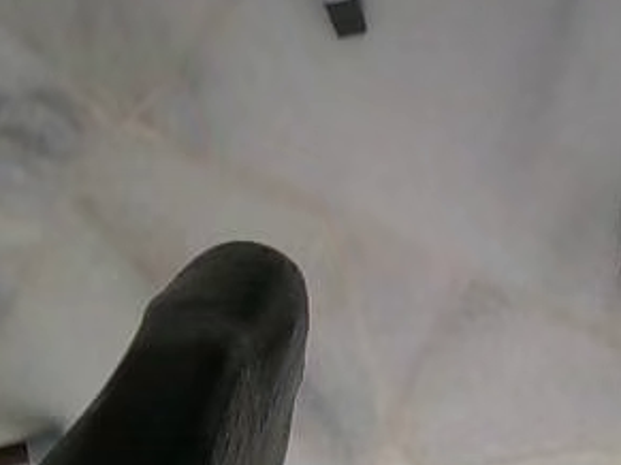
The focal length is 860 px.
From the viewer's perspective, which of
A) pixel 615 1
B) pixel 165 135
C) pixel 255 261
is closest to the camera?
pixel 255 261

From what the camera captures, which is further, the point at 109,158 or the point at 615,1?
the point at 109,158

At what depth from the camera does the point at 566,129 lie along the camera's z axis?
59.9 cm

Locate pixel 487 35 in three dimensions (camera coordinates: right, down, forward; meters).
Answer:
(0.127, -0.141, 0.602)

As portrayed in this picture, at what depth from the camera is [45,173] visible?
2.247 ft

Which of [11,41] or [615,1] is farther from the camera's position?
[11,41]

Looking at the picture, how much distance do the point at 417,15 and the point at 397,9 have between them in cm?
1.4

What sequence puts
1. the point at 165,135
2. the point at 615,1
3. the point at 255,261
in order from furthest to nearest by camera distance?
the point at 165,135 > the point at 615,1 > the point at 255,261

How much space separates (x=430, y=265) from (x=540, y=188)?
0.328 ft

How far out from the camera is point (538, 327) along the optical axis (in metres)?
0.620

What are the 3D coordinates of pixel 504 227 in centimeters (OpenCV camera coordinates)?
(14.4, -0.4, 61.7)

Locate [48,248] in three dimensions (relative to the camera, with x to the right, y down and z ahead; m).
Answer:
(-0.195, 0.013, 0.693)

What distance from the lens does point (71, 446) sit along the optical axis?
8.2 cm

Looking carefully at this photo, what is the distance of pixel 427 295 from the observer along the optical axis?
2.084 ft

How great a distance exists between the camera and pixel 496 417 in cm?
63.6

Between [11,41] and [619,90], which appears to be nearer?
[619,90]

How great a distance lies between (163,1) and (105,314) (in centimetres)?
24.0

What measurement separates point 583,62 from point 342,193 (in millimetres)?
199

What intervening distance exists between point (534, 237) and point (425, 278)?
0.283 feet

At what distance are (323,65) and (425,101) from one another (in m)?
0.079

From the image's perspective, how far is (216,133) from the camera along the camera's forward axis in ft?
2.140

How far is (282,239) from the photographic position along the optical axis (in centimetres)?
65.4

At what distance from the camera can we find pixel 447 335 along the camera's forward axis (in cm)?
63.6
